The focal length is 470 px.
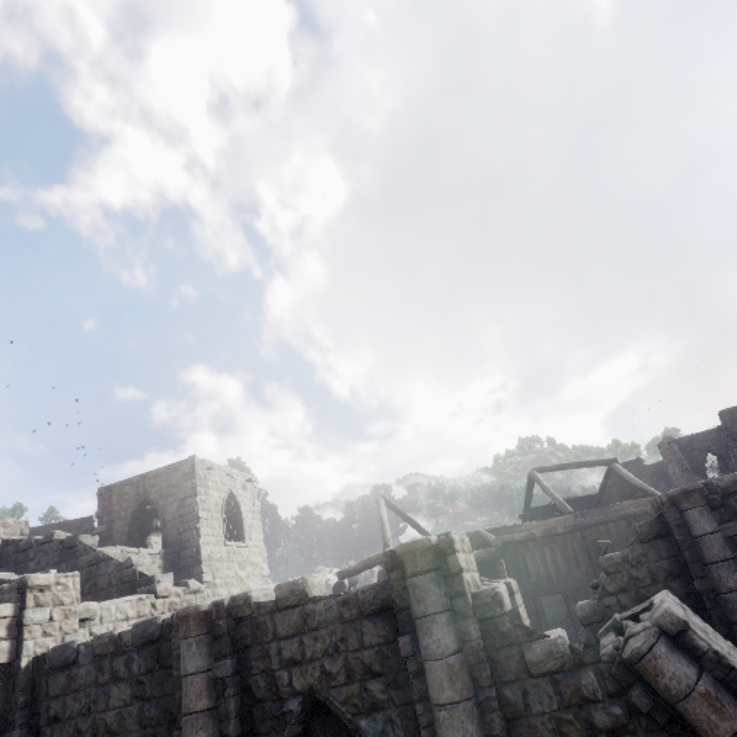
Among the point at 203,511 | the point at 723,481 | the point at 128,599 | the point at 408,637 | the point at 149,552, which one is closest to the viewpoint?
the point at 408,637

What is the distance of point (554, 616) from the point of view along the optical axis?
24992mm

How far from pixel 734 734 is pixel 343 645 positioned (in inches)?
224

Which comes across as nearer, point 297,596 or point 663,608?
point 663,608

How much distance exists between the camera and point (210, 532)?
2357 cm

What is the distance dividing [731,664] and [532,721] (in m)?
2.84

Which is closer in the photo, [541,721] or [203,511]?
[541,721]

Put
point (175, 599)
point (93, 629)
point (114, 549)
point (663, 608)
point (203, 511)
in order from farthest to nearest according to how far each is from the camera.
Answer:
point (203, 511), point (114, 549), point (175, 599), point (93, 629), point (663, 608)

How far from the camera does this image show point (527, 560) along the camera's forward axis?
20.5 meters

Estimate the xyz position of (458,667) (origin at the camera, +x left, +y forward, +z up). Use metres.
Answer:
(-1.36, 6.58, -4.56)

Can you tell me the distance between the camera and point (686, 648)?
5744 millimetres

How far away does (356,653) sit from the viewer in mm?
7680

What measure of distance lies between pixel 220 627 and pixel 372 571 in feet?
130

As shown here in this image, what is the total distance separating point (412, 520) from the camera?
1062 inches

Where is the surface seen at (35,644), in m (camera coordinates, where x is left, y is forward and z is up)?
(7.44, 10.57, -6.30)

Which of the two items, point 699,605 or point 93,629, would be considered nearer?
point 699,605

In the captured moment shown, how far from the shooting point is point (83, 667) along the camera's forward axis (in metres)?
9.79

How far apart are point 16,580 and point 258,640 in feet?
21.7

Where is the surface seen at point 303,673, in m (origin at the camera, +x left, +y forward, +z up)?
(1.13, 7.91, -5.46)

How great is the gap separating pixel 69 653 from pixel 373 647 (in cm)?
701

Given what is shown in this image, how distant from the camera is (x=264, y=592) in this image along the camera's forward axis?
9201 millimetres

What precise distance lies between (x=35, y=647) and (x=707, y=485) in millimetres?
15949

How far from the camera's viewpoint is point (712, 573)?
9523mm
